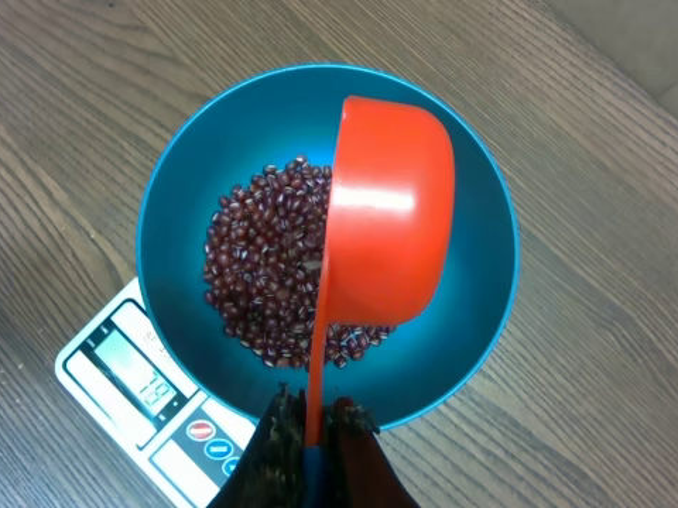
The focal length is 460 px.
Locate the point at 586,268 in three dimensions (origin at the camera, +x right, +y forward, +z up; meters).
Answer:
(0.172, 0.321, -0.010)

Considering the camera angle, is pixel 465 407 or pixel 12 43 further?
pixel 12 43

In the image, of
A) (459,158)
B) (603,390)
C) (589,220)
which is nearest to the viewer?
(459,158)

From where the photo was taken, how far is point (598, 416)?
0.299 meters

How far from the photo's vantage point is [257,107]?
8.83 inches

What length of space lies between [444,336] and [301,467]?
174mm

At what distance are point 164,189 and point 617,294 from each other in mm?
299

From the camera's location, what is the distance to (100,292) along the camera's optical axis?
0.281 meters

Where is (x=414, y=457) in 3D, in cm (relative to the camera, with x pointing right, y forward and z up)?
(4.6, 28.0, -12.4)

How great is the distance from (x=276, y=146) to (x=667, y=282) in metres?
0.286

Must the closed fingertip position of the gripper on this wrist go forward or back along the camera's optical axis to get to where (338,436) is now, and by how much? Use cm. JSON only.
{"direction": "back", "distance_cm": 2.2}

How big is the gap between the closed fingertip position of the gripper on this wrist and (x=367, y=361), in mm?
155

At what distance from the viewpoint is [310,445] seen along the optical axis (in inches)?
2.89

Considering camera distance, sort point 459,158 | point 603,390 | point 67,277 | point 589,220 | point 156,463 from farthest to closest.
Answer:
point 589,220, point 603,390, point 67,277, point 156,463, point 459,158

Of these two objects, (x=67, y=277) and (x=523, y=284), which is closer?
(x=67, y=277)

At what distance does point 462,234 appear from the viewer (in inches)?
9.45

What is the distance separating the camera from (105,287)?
0.925 ft

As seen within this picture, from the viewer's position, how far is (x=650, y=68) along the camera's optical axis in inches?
13.65

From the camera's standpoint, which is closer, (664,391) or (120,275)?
(120,275)

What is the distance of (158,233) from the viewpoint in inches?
8.12

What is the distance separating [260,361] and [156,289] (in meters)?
0.070

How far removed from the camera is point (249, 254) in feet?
0.802

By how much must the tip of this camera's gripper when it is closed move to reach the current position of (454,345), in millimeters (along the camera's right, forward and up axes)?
(57, 124, -9)

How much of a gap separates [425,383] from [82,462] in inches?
8.03

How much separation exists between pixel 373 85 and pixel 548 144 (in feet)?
0.593

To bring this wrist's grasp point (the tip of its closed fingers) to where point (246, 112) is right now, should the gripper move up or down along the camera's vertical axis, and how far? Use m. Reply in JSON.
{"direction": "up", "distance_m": 0.104}

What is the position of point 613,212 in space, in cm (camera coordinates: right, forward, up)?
(19.7, 33.3, 3.0)
